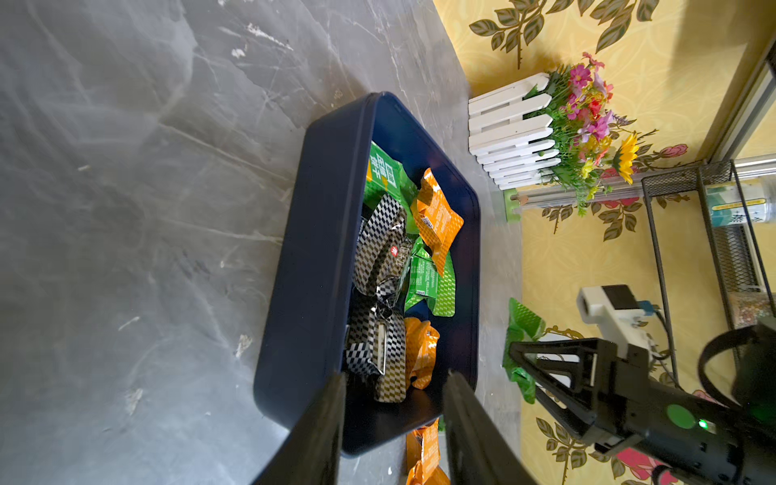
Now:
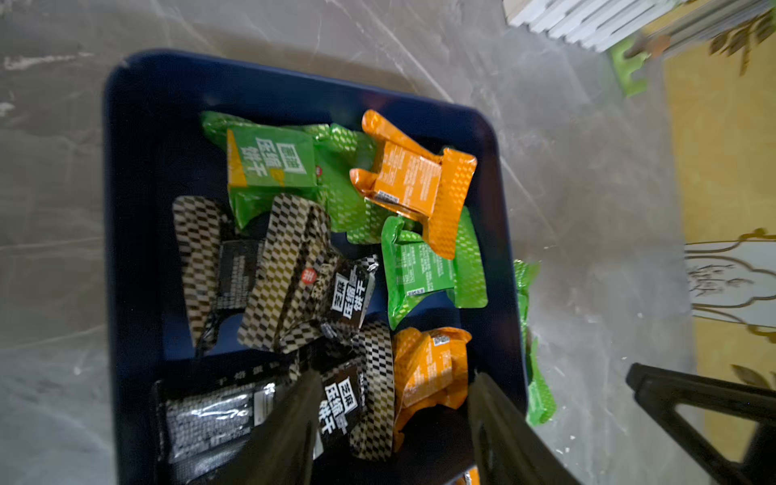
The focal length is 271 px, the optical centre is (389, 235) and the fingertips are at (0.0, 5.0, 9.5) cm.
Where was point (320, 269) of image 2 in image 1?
[400, 249]
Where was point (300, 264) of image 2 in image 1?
[389, 242]
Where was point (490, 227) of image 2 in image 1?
[465, 265]
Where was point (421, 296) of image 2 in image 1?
[421, 297]
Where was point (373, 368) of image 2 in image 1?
[393, 337]
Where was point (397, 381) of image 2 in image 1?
[408, 350]
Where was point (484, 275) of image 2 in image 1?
[455, 295]
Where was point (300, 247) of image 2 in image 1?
[388, 232]
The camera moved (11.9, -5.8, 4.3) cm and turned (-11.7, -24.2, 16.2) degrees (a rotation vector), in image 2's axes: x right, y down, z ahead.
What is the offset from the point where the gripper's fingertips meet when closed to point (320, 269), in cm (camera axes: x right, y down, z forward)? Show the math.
Match in image 1: (400, 249)
Lens distortion: small
Corrected for the turn = (400, 249) rotated by (11.7, 24.2, -16.2) degrees = (520, 170)
Shift in x = 520 − 320 = 200 px
Pixels from centre = 520 − 389 = 131 px
Depth = (focal length × move right − pixels from centre × move ahead) / shift = (271 × 11.9 − 131 × 4.3) / 200 = (3224.9 − 563.3) / 200 = 2661.6 / 200 = 13.3 cm
Right of the camera = (x − centre x) × depth / focal length = (320 − 389) × 13.3 / 271 = -3.4 cm
Down from the camera = (y − centre y) × depth / focal length = (269 − 235) × 13.3 / 271 = 1.7 cm
Offset = (right, down, depth) − fingertips = (-3.4, 1.7, 13.3) − (0.0, 5.0, 9.5) = (-3.4, -3.3, 3.8) cm
Between the fingers? no
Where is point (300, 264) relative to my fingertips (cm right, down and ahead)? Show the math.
Match in image 1: (389, 242)
Lens distortion: small
Corrected for the turn = (389, 242) rotated by (11.7, 24.2, -16.2) degrees = (504, 166)
Shift in x = 504 − 300 = 204 px
Pixels from centre = 504 − 389 = 115 px
Depth = (focal length × move right − pixels from centre × move ahead) / shift = (271 × 11.9 − 115 × 4.3) / 204 = (3224.9 − 494.5) / 204 = 2730.4 / 204 = 13.4 cm
Right of the camera = (x − centre x) × depth / focal length = (300 − 389) × 13.4 / 271 = -4.4 cm
Down from the camera = (y − centre y) × depth / focal length = (264 − 235) × 13.4 / 271 = 1.4 cm
Offset = (right, down, depth) − fingertips = (-4.4, 1.4, 13.4) − (0.0, 5.0, 9.5) = (-4.4, -3.6, 3.9) cm
Between the fingers? no
